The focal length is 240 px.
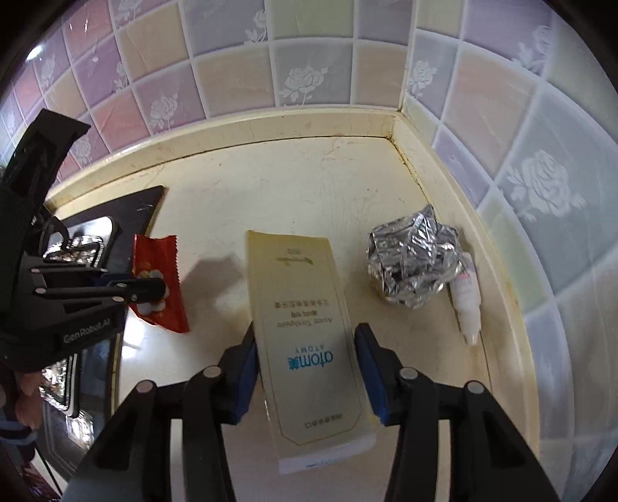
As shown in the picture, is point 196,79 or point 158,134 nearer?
point 196,79

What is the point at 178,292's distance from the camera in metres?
0.168

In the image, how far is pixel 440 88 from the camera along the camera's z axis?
16.6cm

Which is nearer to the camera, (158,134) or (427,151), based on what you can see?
(427,151)

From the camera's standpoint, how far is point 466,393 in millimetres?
60

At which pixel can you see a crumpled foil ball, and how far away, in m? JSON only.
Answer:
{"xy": [409, 255], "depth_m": 0.159}

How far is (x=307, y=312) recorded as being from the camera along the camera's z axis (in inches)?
4.63

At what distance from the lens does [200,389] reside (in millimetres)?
66

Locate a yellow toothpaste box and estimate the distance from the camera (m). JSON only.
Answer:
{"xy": [304, 328], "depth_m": 0.113}

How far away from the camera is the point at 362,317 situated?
174mm

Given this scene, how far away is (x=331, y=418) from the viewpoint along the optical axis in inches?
3.67

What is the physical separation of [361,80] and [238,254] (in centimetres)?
26.4

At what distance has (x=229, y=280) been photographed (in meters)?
0.194

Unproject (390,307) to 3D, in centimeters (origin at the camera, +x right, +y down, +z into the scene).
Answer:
(6.3, 3.4, 17.7)

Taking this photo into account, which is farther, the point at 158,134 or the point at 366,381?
the point at 158,134

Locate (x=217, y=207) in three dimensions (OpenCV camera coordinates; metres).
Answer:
(-0.101, -0.062, 0.238)

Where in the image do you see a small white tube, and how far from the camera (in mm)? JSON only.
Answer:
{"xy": [467, 301], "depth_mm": 155}

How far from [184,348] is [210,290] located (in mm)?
55

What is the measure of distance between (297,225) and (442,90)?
212 mm

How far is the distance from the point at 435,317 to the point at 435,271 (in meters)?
0.044
